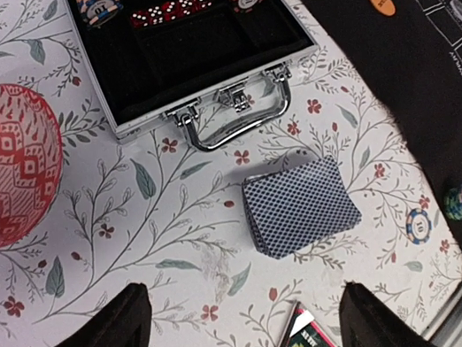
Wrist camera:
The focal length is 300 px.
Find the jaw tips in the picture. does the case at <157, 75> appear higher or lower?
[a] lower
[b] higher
b
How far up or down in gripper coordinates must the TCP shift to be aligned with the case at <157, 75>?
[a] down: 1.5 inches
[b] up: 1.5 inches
b
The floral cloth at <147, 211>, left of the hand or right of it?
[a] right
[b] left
b
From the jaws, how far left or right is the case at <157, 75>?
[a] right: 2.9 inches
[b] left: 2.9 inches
b
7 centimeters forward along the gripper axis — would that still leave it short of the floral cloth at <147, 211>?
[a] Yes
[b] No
a
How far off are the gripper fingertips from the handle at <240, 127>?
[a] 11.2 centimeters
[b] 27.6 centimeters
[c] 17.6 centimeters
c
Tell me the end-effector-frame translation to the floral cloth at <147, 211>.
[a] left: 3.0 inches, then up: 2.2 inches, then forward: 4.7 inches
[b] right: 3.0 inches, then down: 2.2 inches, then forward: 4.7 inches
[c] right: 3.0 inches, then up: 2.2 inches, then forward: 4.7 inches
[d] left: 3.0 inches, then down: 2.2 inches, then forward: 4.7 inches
d
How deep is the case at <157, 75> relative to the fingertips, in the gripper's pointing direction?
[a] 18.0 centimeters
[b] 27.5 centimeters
a
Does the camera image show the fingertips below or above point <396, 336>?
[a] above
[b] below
a
